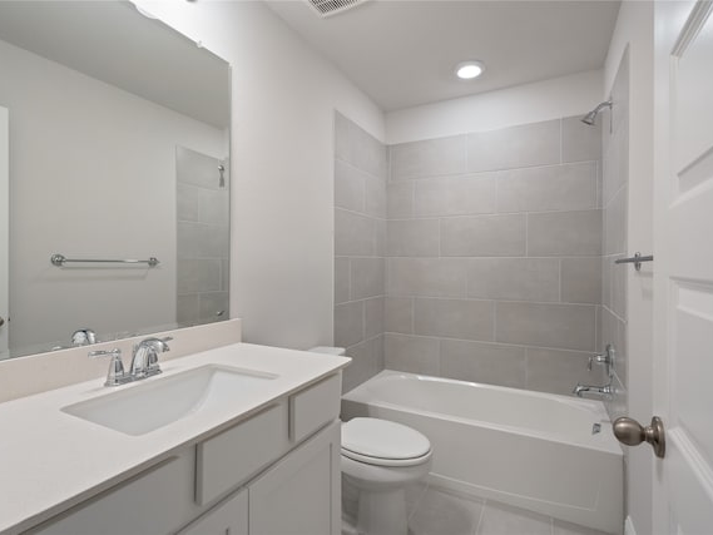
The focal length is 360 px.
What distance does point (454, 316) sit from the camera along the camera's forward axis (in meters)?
2.68

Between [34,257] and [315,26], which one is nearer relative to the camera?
[34,257]

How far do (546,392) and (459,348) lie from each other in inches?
24.9

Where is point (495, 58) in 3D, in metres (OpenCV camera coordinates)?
(0.84, -1.26, 2.13)

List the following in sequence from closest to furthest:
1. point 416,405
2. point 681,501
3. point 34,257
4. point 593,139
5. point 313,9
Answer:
point 681,501, point 34,257, point 313,9, point 593,139, point 416,405

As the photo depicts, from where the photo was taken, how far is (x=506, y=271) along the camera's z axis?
8.19ft

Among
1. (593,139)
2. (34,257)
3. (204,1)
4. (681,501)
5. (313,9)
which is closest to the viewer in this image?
(681,501)

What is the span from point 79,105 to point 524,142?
2407 millimetres

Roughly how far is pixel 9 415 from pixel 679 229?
1.40m

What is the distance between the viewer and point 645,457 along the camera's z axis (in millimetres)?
1286

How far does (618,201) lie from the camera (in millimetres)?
1740

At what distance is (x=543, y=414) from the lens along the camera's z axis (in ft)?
7.56

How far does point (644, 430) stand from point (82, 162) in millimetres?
1554

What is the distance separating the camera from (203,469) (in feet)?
2.51

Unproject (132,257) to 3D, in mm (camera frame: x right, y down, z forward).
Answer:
(-757, -34, 1245)

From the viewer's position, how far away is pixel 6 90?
0.98m

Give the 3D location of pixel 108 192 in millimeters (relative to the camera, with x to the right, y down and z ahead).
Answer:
(-790, -240, 1177)

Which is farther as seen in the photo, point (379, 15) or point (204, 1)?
point (379, 15)

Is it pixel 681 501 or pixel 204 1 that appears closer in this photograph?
pixel 681 501

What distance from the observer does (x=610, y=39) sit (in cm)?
193

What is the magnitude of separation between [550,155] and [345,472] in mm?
2259

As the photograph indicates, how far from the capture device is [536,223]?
240 centimetres

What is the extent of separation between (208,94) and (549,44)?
1849mm
